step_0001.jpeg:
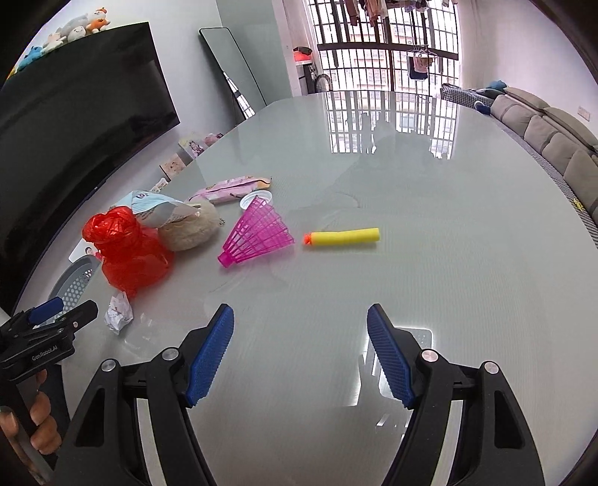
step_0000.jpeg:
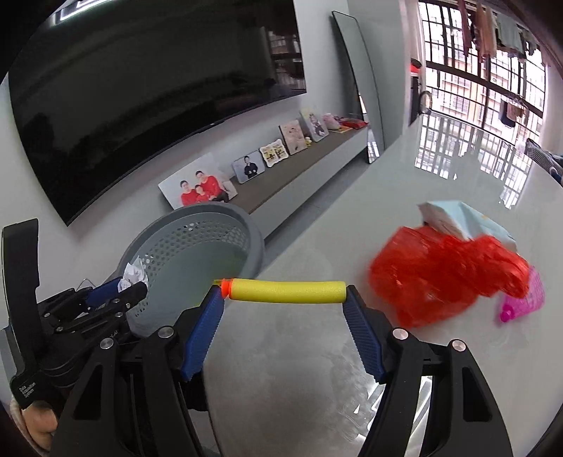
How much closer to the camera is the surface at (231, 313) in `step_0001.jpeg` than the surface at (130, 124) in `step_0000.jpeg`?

42.8 cm

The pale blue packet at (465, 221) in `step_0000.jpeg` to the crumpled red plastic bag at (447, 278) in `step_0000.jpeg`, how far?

5.7 cm

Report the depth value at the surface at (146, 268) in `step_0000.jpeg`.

35.9 cm

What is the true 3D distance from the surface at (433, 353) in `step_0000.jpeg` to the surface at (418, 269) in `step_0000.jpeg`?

9.1 cm

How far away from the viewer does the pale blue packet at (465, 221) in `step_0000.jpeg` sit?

13.1 cm

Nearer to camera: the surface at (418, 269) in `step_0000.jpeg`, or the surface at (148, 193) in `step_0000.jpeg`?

the surface at (418, 269) in `step_0000.jpeg`

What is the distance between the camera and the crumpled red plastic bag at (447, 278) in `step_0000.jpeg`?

11.5 cm

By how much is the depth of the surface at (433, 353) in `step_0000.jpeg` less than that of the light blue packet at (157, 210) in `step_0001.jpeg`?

11.2 cm

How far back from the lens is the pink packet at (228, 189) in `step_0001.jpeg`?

28.8 cm

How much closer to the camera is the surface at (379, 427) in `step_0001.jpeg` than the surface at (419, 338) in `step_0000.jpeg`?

4.3 cm

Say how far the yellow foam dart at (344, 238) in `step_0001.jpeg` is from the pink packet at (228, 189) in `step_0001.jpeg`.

17.4 cm

